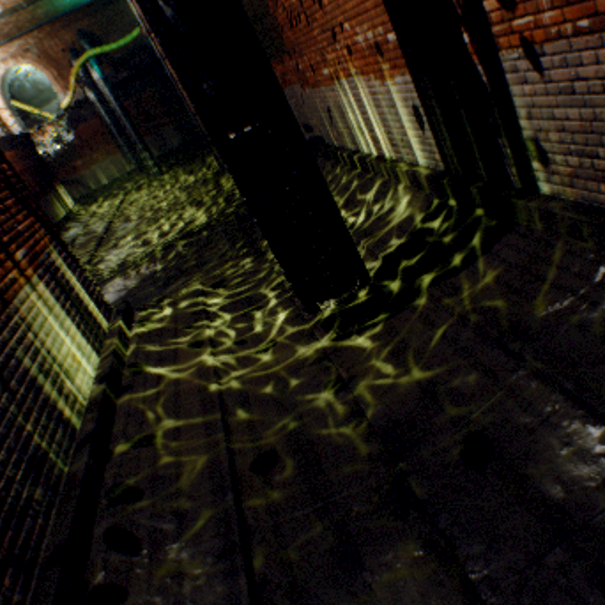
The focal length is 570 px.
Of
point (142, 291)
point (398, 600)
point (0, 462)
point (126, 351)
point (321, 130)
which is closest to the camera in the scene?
point (398, 600)

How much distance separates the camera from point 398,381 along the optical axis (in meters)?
5.06

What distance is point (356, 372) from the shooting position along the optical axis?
5.55 meters

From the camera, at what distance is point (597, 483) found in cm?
317

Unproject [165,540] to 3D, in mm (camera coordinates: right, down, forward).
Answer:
(-977, 1705, 4070)

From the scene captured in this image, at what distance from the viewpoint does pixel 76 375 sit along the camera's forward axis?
5.96 m

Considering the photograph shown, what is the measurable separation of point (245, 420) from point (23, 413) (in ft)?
6.25

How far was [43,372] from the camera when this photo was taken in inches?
208

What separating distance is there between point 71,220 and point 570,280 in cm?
2723

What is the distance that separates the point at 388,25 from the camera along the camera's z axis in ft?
20.8

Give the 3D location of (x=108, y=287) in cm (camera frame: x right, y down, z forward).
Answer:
(-505, -38, 1502)

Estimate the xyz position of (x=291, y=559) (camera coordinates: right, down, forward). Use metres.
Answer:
(-0.07, 1.71, 3.74)

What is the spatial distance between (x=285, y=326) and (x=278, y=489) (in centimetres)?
304

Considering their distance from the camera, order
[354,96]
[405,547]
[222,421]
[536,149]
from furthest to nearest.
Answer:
1. [354,96]
2. [222,421]
3. [536,149]
4. [405,547]

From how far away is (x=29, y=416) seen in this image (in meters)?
4.64

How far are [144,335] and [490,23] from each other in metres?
5.59

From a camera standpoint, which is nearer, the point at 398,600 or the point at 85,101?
the point at 398,600

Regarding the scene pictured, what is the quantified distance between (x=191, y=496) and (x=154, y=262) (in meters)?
11.3

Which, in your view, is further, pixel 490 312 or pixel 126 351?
pixel 126 351

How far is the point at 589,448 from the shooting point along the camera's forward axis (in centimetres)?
335

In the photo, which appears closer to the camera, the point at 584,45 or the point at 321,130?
the point at 584,45

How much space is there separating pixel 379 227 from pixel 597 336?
4316mm

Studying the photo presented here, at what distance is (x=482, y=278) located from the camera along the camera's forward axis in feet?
17.3
